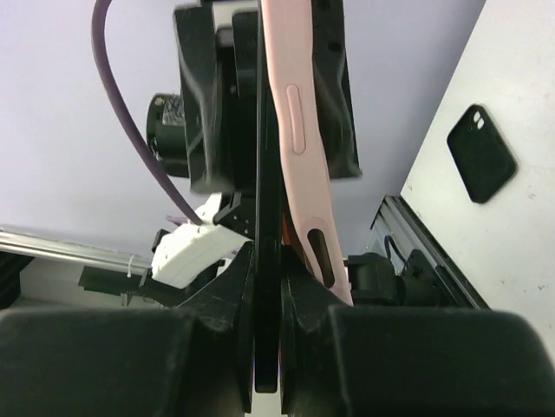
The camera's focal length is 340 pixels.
Between the pink phone case at (299, 148) and the point at (86, 272), the one that lies farther from the camera is the point at (86, 272).
Between the point at (427, 361) and the point at (268, 175), the one more in the foreground is the point at (427, 361).
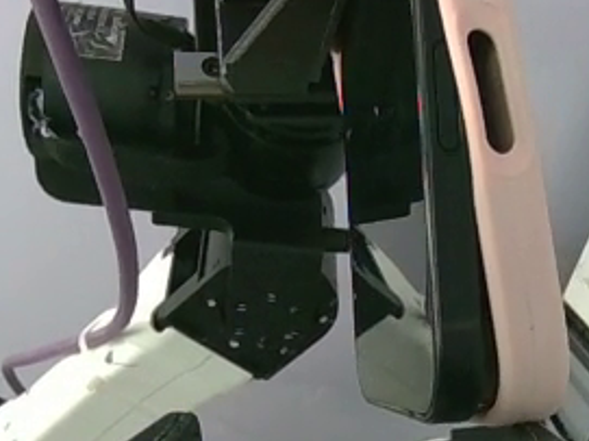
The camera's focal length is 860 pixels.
Between the point at (22, 242) and the point at (131, 331), the one that lies farther from the camera is the point at (22, 242).
Between the point at (411, 333) and the point at (535, 61), the one more in the foreground is the point at (411, 333).
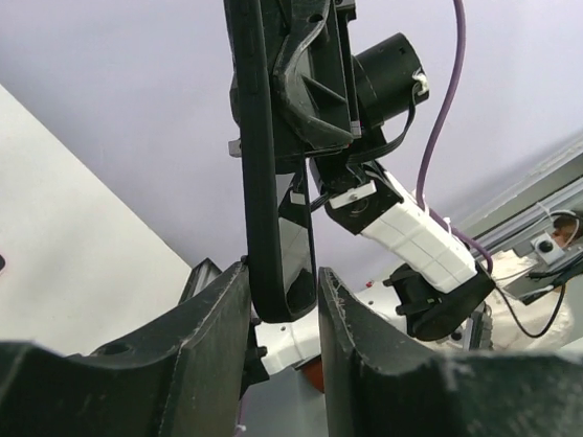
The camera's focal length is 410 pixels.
Between the point at (170, 244) and the case at (263, 128), the one that lies farther from the camera is the point at (170, 244).
Between the point at (32, 183) and the point at (291, 409), the one more in the foreground is the point at (32, 183).
